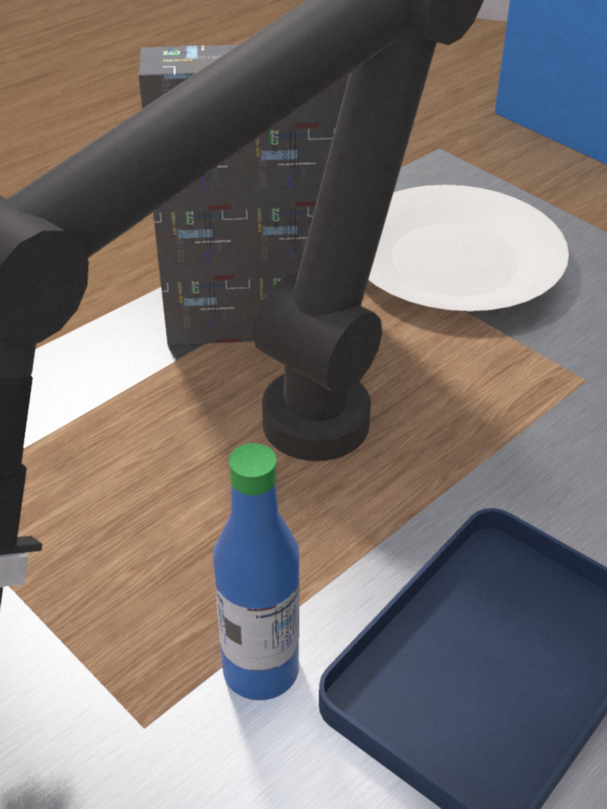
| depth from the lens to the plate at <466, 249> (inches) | 49.2 |
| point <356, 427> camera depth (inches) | 38.9 |
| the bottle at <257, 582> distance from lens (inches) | 28.2 |
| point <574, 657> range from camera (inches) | 33.0 |
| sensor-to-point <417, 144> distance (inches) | 121.1 |
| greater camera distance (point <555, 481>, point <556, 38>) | point <556, 38> |
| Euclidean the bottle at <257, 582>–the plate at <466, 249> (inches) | 25.6 |
